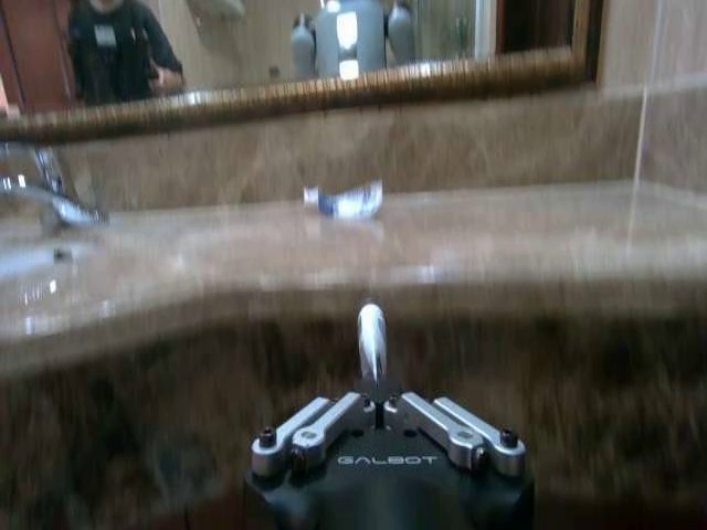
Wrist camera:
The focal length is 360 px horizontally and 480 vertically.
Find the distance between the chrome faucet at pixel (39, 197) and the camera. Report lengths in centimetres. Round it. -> Close to 66 centimetres.
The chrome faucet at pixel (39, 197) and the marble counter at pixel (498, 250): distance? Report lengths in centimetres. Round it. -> About 80 centimetres apart.
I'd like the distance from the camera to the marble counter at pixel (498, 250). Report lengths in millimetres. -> It's about 341 millimetres away.
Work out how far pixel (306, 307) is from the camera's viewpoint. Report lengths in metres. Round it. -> It's 0.34 metres away.
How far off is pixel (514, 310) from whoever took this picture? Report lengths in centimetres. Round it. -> Maybe 31 centimetres.
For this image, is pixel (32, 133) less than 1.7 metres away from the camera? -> Yes
